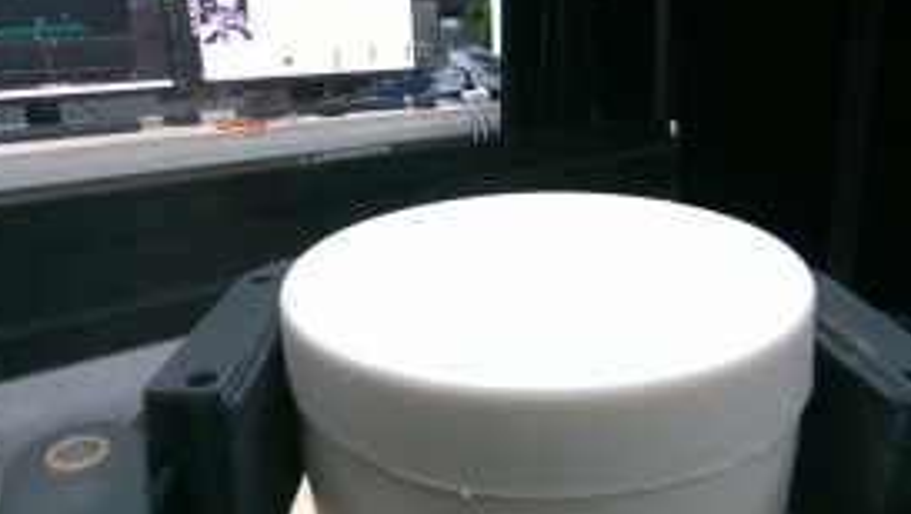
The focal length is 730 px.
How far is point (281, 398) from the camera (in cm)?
8.1
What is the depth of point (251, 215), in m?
0.27
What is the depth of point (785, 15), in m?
1.12
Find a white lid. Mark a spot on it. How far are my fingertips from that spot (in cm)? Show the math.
Where the fingertips would meet: pixel (530, 303), depth ≈ 11.4 cm
White lid: pixel (552, 342), depth ≈ 6.3 cm
Forward = object depth − fingertip depth = 6.3 − 11.4 = -5.1 cm
Right of the fingertips ≈ -0.2 cm
Down from the fingertips ≈ 0.0 cm
Distance = √(forward² + right² + down²) = √((-5.1)² + (-0.2)² + 0.0²) = 5.1 cm
